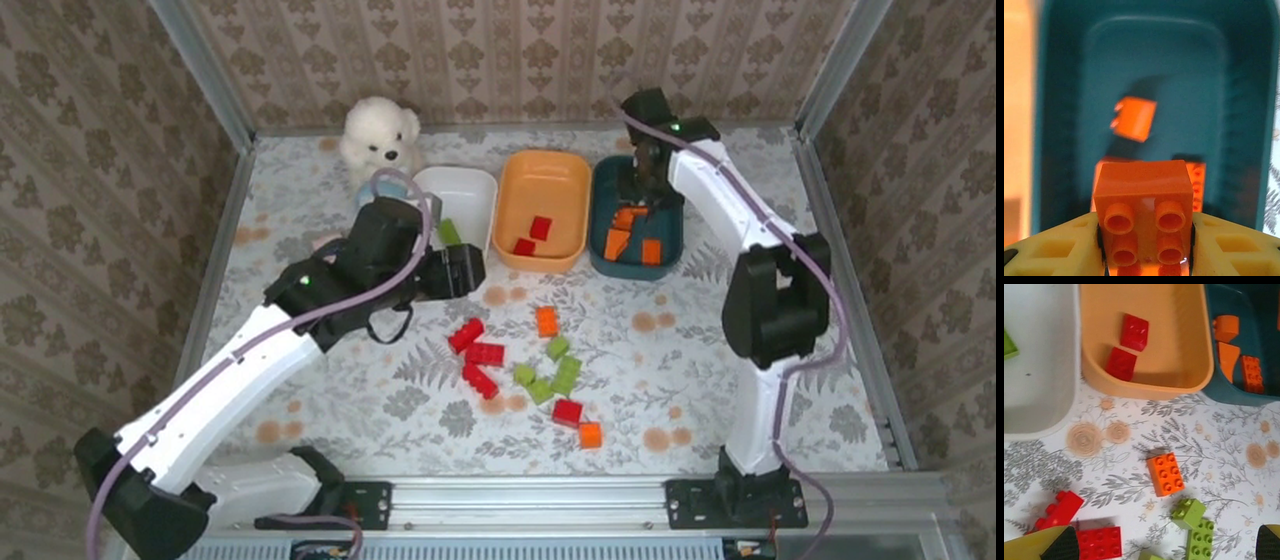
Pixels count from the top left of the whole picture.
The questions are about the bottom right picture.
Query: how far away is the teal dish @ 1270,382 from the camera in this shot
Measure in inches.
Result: 18.4 in.
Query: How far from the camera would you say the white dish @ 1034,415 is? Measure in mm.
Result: 321 mm.
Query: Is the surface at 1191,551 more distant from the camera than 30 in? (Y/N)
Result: N.
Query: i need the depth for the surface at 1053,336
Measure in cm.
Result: 35.4 cm.
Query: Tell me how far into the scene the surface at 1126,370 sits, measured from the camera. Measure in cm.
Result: 35.6 cm.
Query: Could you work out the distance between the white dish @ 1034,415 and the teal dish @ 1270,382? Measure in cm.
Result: 36.6 cm.
